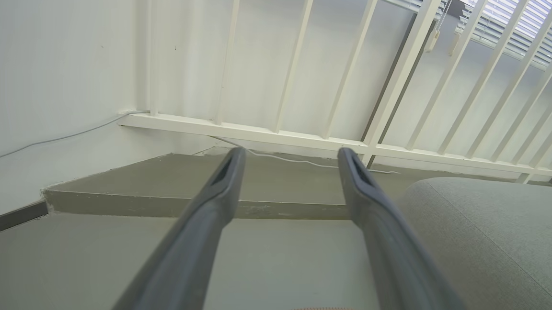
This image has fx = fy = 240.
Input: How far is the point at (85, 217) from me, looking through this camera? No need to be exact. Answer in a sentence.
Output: The distance between the lens and the point at (85, 217) is 634 mm.
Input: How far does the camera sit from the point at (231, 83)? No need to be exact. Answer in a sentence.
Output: The point at (231, 83) appears at a camera distance of 909 mm.
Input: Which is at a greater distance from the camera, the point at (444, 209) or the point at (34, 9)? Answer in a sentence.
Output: Measured from the camera, the farther of the point at (444, 209) and the point at (34, 9) is the point at (444, 209).
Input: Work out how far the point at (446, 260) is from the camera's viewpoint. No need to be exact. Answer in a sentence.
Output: The range from the camera to the point at (446, 260) is 491 mm.
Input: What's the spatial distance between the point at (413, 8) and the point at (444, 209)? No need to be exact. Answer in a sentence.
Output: The estimated distance from the point at (444, 209) to the point at (413, 8) is 650 mm.
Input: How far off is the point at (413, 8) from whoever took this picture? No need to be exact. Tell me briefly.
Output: The point at (413, 8) is at a depth of 726 mm.
